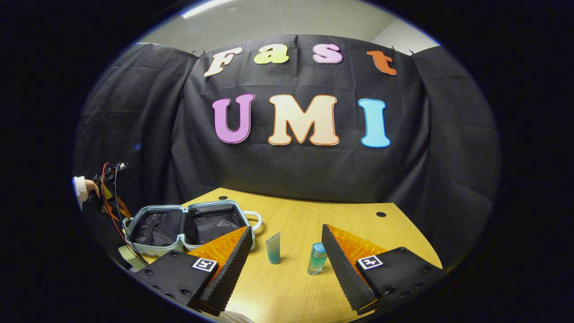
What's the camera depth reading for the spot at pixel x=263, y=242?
Approx. 42.0 centimeters.
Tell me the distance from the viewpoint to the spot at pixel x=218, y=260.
Approx. 7.2 centimeters.
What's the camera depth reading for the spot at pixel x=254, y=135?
Approx. 71.7 centimeters.
